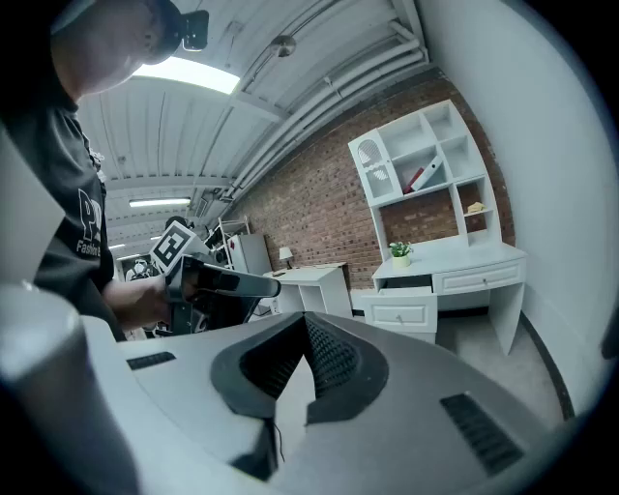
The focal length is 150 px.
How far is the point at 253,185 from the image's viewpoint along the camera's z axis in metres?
2.902

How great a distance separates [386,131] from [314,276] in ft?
5.148

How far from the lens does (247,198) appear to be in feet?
10.349

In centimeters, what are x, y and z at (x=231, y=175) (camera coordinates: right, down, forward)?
(-170.1, -146.7, 289.9)

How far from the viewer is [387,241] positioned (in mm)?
1437

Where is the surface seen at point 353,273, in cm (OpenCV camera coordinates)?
(57.7, 40.6, 176.4)

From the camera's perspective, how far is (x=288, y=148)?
6.815 feet

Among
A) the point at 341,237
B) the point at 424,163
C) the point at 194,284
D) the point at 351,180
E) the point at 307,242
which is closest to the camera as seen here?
the point at 194,284

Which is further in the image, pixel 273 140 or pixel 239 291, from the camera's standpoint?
pixel 273 140

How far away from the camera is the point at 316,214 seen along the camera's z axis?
1.994m

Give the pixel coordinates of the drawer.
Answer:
[402, 293]

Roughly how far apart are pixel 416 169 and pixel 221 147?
270.8cm

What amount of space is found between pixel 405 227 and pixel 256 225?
2708 millimetres

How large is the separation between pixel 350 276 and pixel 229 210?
379.6 cm

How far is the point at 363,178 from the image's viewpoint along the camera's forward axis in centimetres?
119.7

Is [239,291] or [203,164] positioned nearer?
[239,291]

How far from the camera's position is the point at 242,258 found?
2414mm

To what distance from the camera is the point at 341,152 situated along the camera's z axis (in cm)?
159.2
